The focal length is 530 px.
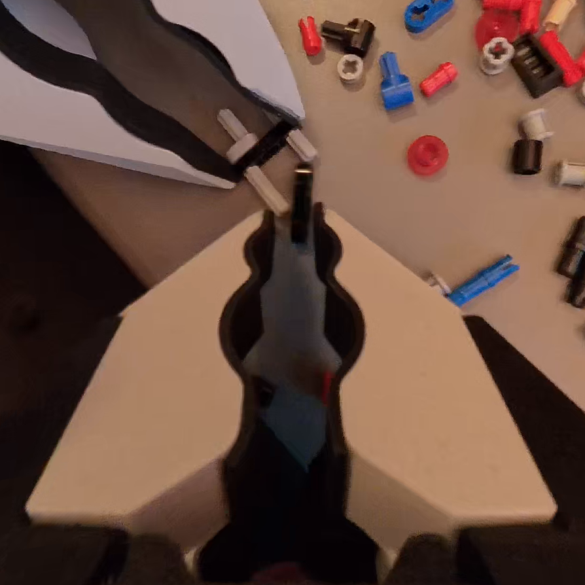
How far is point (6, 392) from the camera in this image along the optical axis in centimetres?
15.6

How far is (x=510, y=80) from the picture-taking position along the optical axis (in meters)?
0.14

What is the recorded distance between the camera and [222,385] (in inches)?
3.20

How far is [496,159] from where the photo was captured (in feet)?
0.47

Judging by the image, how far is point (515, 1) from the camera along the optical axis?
0.451ft

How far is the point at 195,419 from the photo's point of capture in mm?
76

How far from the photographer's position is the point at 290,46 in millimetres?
157

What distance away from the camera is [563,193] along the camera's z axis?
0.14 m
